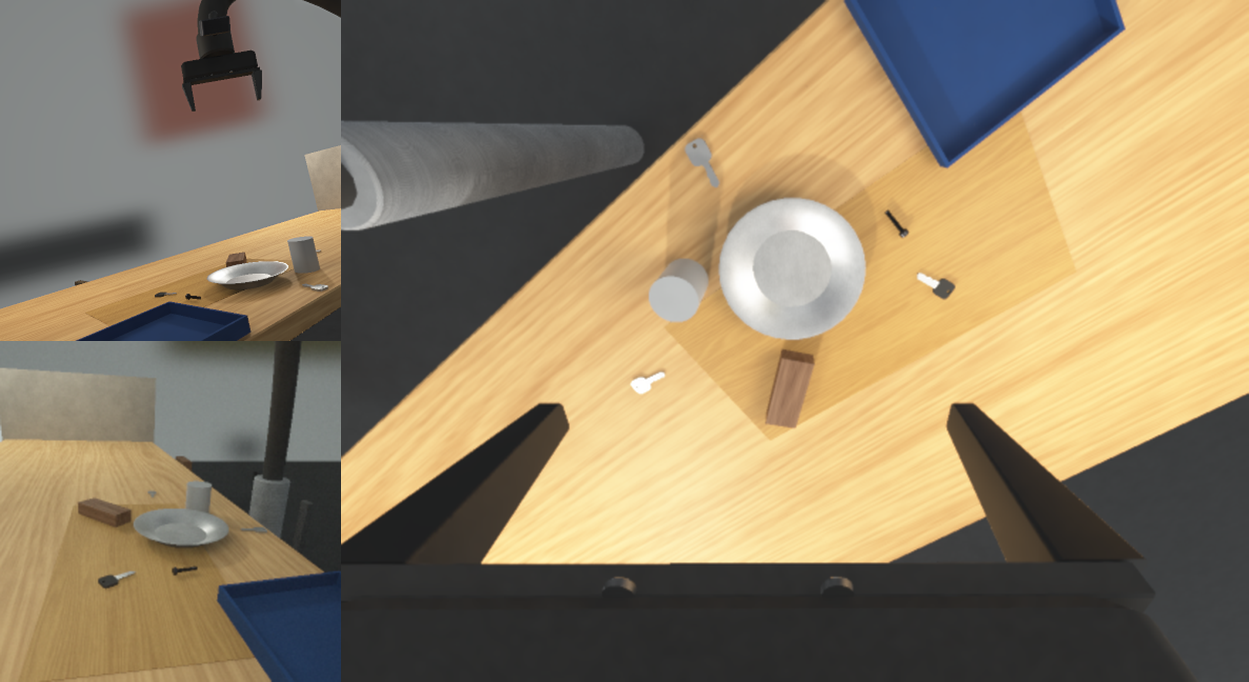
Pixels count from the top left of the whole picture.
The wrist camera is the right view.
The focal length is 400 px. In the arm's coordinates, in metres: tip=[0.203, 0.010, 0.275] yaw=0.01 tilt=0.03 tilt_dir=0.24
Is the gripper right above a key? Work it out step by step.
Key: pixel (702, 158)
Spot straight below the gripper: (773, 214)
Offset right in the picture ≈ -0.065 m
Offset up in the picture ≈ 0.049 m
Picture right, in the arm's axes = (cos(yaw), sin(yaw)) = (cos(0.01), sin(0.01)) = (1.000, 0.010)
Picture up, in the arm's axes = (-sin(yaw), cos(yaw)) = (-0.010, 1.000)
Move = offset right · picture right + offset up · picture up = -0.065 · (1.000, 0.010) + 0.049 · (-0.010, 1.000) = (-0.065, 0.048) m
Target = tip + move = (0.203, 0.010) + (-0.065, 0.048) = (0.138, 0.058) m
Length of the move = √((-0.065)² + 0.048²) = 0.081 m
Lined up (within 0.02 m)? 0.081 ≥ 0.02, so no
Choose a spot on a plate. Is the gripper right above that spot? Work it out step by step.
Plate: pixel (792, 269)
Spot straight below the gripper: (773, 214)
Offset right in the picture ≈ 0.018 m
Offset up in the picture ≈ -0.056 m
Picture right, in the arm's axes = (cos(yaw), sin(yaw)) = (cos(0.01), sin(0.01)) = (1.000, 0.010)
Picture up, in the arm's axes = (-sin(yaw), cos(yaw)) = (-0.010, 1.000)
Move = offset right · picture right + offset up · picture up = 0.018 · (1.000, 0.010) + (-0.056) · (-0.010, 1.000) = (0.019, -0.056) m
Target = tip + move = (0.203, 0.010) + (0.019, -0.056) = (0.222, -0.046) m
Length of the move = √(0.019² + (-0.056)²) = 0.059 m
Lined up (within 0.02 m)? 0.059 ≥ 0.02, so no
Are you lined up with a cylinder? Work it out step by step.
Cylinder: pixel (679, 290)
Spot straight below the gripper: (773, 214)
Offset right in the picture ≈ -0.088 m
Offset up in the picture ≈ -0.059 m
Picture right, in the arm's axes = (cos(yaw), sin(yaw)) = (cos(0.01), sin(0.01)) = (1.000, 0.010)
Picture up, in the arm's axes = (-sin(yaw), cos(yaw)) = (-0.010, 1.000)
Move = offset right · picture right + offset up · picture up = -0.088 · (1.000, 0.010) + (-0.059) · (-0.010, 1.000) = (-0.087, -0.060) m
Target = tip + move = (0.203, 0.010) + (-0.087, -0.060) = (0.116, -0.050) m
Length of the move = √((-0.087)² + (-0.060)²) = 0.106 m
Lined up (within 0.02 m)? 0.106 ≥ 0.02, so no
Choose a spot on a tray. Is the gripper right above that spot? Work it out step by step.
Tray: pixel (979, 59)
Spot straight below the gripper: (773, 214)
Offset right in the picture ≈ 0.175 m
Offset up in the picture ≈ 0.125 m
Picture right, in the arm's axes = (cos(yaw), sin(yaw)) = (cos(0.01), sin(0.01)) = (1.000, 0.010)
Picture up, in the arm's axes = (-sin(yaw), cos(yaw)) = (-0.010, 1.000)
Move = offset right · picture right + offset up · picture up = 0.175 · (1.000, 0.010) + 0.125 · (-0.010, 1.000) = (0.174, 0.127) m
Target = tip + move = (0.203, 0.010) + (0.174, 0.127) = (0.377, 0.137) m
Length of the move = √(0.174² + 0.127²) = 0.215 m
Lined up (within 0.02 m)? 0.215 ≥ 0.02, so no
